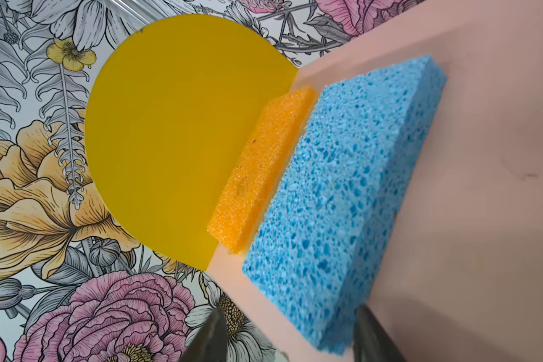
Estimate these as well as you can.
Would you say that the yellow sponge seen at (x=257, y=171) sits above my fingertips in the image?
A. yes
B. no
A
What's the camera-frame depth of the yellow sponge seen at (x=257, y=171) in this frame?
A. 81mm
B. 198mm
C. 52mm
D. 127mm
B
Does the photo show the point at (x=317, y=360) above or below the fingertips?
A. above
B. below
B
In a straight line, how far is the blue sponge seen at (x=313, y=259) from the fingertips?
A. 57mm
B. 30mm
B
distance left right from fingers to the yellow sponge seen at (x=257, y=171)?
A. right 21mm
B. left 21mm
B
